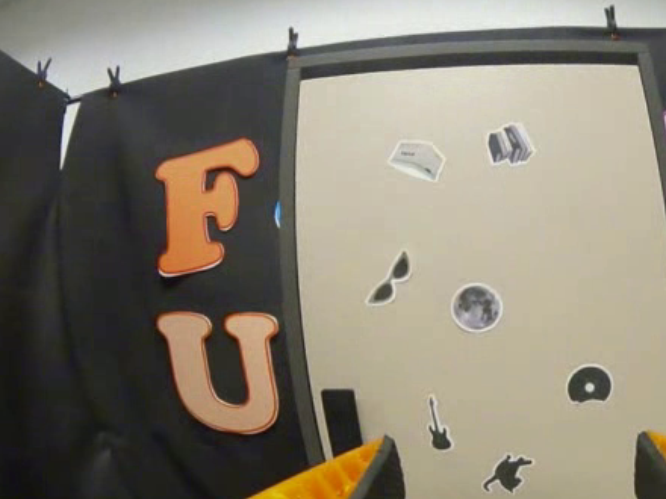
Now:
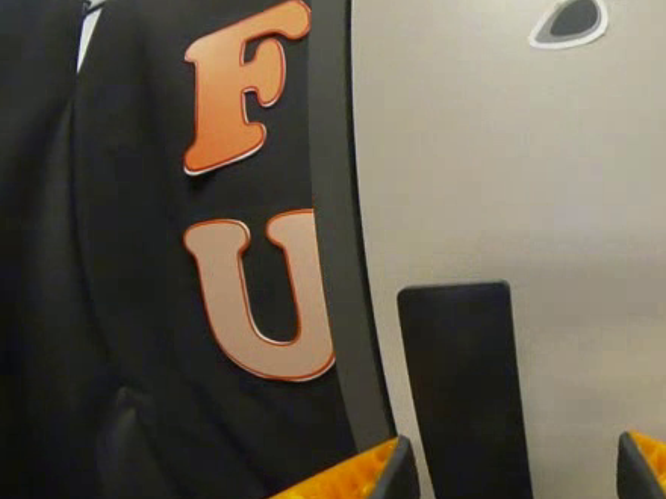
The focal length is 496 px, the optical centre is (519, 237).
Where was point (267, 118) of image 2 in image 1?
[224, 240]
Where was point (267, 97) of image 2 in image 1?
[224, 222]
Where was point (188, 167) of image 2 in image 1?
[162, 269]
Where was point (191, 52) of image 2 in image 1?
[161, 171]
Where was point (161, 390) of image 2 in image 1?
[133, 438]
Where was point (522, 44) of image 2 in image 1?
[362, 303]
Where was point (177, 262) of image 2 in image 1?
[151, 340]
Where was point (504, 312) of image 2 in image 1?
[356, 400]
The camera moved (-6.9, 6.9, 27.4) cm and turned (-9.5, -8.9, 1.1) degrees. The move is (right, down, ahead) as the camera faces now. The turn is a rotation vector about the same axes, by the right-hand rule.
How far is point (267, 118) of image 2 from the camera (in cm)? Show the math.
Match in image 1: (224, 240)
Lens distortion: too large to triangulate
Depth by eye ≈ 66.7 cm
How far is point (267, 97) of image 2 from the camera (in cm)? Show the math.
Match in image 1: (224, 222)
Lens distortion: too large to triangulate
Depth by eye ≈ 66.7 cm
